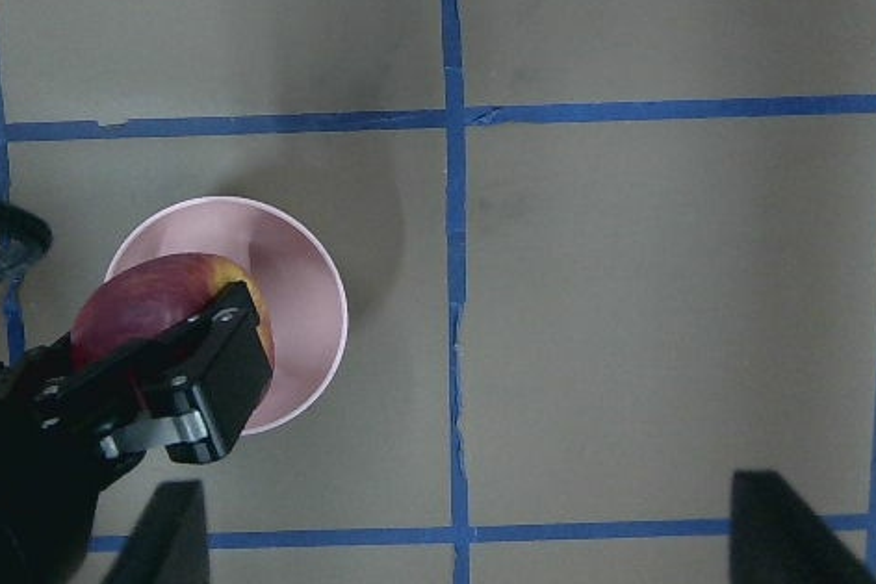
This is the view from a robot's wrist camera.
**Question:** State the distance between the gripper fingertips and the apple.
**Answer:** roughly 19.5 cm

